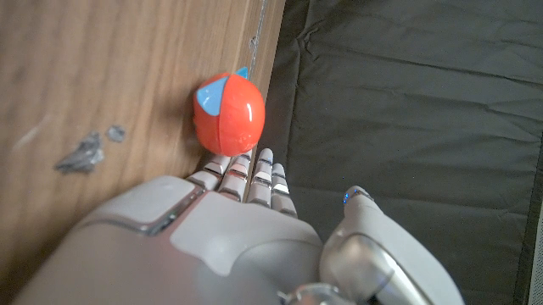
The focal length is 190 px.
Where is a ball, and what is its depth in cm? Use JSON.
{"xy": [229, 113], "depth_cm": 11.4}
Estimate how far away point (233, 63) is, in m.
0.199
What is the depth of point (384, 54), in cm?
55.5
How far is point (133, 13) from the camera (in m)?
0.070
